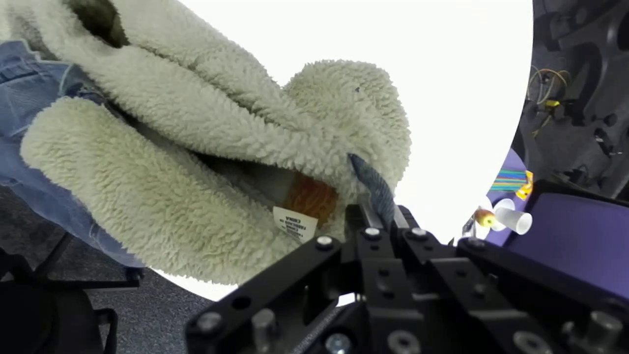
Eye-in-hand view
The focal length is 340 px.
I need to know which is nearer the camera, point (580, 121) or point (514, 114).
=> Point (514, 114).
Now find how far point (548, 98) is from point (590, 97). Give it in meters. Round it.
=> 0.4 metres.
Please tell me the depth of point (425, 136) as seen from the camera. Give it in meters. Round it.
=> 0.9 metres.
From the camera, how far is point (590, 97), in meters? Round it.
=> 2.2 metres.
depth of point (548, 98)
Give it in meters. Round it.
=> 2.0 metres.
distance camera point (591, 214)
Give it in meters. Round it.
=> 1.3 metres.
